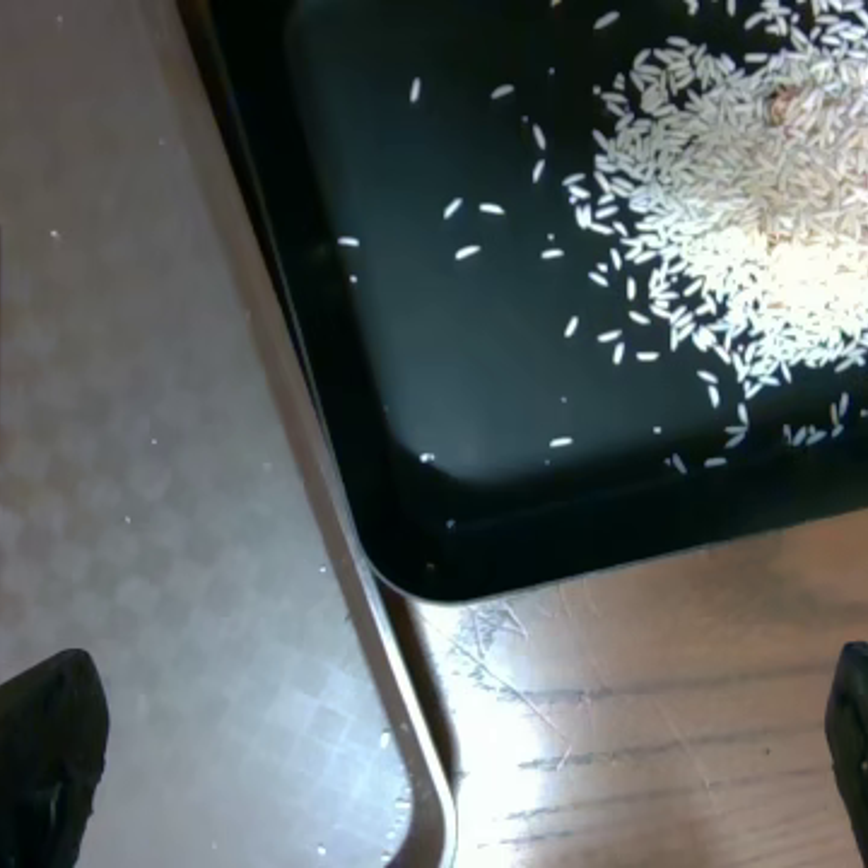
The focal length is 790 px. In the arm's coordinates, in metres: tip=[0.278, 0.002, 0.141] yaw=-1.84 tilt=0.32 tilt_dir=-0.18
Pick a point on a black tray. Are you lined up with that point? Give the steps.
Black tray: pixel (449, 377)
Spot straight below the gripper: (466, 489)
Offset right in the picture ≈ -0.005 m
Offset up in the picture ≈ 0.035 m
Picture right, in the arm's axes = (cos(yaw), sin(yaw)) = (cos(-1.84), sin(-1.84)) = (-0.266, -0.964)
Picture up, in the arm's axes = (-sin(yaw), cos(yaw)) = (0.964, -0.266)
Move = offset right × picture right + offset up × picture up = -0.005 × (-0.266, -0.964) + 0.035 × (0.964, -0.266) = (0.035, -0.004) m
New position = tip + move = (0.278, 0.002) + (0.035, -0.004) = (0.313, -0.002) m
Length of the move = √(0.035² + (-0.004)²) = 0.035 m
Lined up (within 0.02 m)? 0.035 ≥ 0.02, so no
